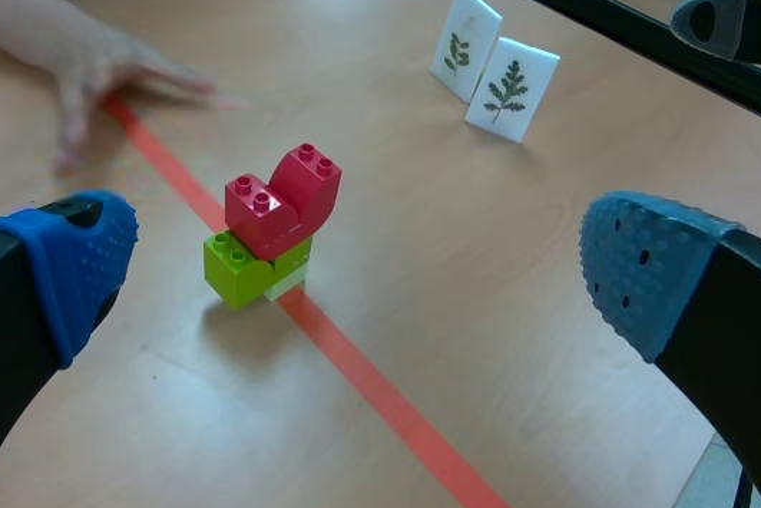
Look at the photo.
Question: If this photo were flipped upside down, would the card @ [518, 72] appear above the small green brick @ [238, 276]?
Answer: No.

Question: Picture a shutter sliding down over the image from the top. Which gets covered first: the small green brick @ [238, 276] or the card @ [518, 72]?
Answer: The card.

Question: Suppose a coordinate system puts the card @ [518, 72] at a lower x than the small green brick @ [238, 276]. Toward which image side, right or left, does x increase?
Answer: Left.

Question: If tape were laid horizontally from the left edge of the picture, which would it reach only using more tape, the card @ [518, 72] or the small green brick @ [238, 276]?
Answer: The card.

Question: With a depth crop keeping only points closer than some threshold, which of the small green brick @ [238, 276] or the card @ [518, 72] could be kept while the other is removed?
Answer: The small green brick.

